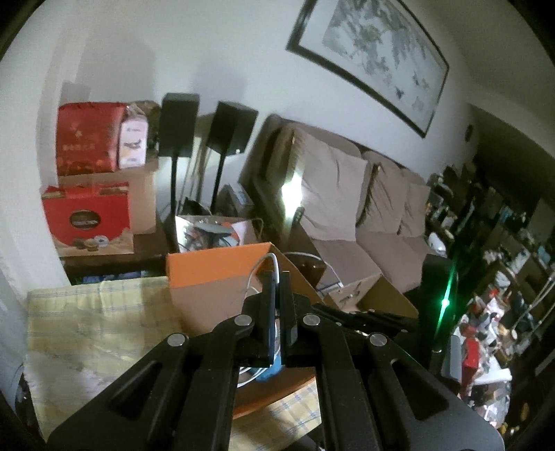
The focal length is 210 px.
1. How much distance separates the camera from pixel [224, 112]?
79.5 centimeters
2. How far does pixel [272, 44] sit from pixel [440, 209]?
254.1 centimeters
3. Along the viewing direction, how far away is pixel [293, 127]?
98.5 centimeters
